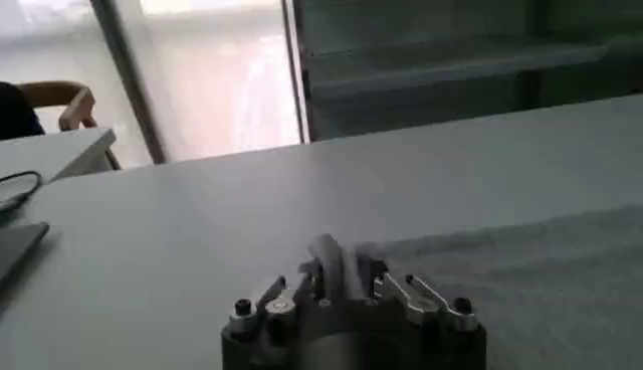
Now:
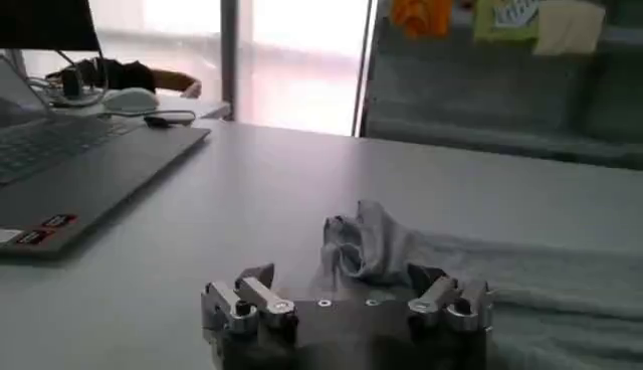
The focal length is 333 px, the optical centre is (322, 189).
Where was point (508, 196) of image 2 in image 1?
[614, 222]
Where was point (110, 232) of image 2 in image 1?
out of view
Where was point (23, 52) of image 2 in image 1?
out of view
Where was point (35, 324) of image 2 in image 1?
out of view
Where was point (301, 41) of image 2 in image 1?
[202, 2]
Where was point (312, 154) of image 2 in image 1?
[247, 218]
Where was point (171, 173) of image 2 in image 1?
out of view
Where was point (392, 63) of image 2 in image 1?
[321, 5]
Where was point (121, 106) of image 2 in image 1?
out of view
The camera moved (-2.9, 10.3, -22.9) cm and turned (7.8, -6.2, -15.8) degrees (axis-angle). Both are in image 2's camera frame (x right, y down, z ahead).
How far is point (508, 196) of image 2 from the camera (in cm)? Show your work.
Same point in image 1: (614, 222)
Lens distortion: small
Without the rotation = (614, 222) rotated by (-7.8, 6.2, 15.8) degrees = (669, 372)
Shift in y = 372 − 196 = 176 px
Pixels from centre = 372 − 189 = 183 px
Depth = (focal length × move down − pixels from centre × move ahead) ÷ shift = (333 × 10.3 − 183 × (-22.9)) ÷ 176 = (3429.9 − (-4190.7)) ÷ 176 = 7620.6 ÷ 176 = 43.3 cm
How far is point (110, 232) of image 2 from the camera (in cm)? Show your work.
Same point in image 1: out of view, so can't triangulate
Depth by eye ≈ 26.6 cm
